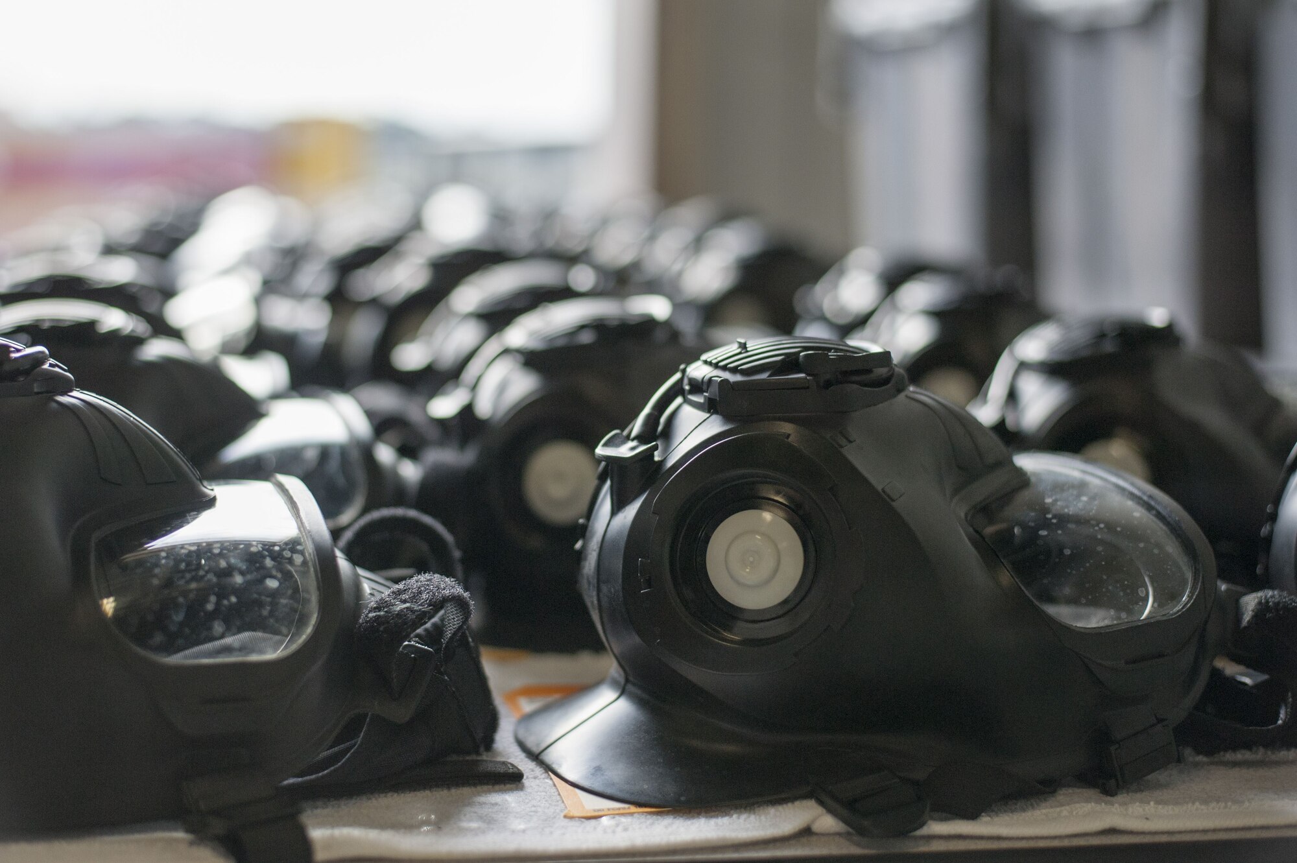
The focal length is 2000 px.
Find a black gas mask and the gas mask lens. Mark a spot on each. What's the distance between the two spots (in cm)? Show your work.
Black gas mask: at (870, 603), depth ≈ 67.5 cm
Gas mask lens: at (213, 579), depth ≈ 65.5 cm
Gap across the image ≈ 21.8 cm
Depth gap = 67.5 - 65.5 = 2.0 cm
Total distance = √(gap across the image² + depth gap²) = √(21.8² + 2.0²) = 21.9 cm
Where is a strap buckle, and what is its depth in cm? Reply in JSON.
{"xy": [874, 804], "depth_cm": 66.7}
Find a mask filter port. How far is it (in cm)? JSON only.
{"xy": [755, 559], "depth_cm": 67.7}
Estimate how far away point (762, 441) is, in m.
0.68
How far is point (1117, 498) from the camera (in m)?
0.73
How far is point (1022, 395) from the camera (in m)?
0.90
